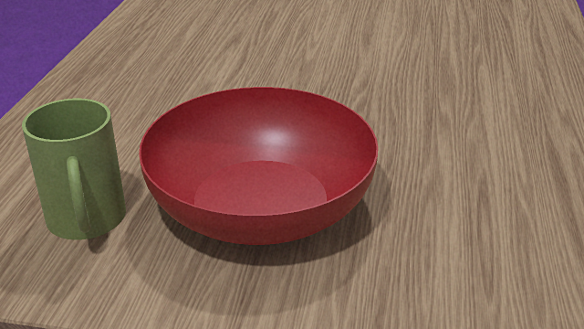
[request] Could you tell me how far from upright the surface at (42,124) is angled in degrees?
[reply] 0 deg.
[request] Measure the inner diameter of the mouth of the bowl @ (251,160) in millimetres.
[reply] 227 millimeters.
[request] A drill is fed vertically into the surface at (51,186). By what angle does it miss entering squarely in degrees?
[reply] 90 deg.
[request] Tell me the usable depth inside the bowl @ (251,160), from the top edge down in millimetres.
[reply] 67 millimeters.
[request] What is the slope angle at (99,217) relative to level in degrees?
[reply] 90 deg.
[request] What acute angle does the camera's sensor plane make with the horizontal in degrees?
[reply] 56 deg.
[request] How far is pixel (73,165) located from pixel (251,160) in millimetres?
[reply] 225 millimeters.
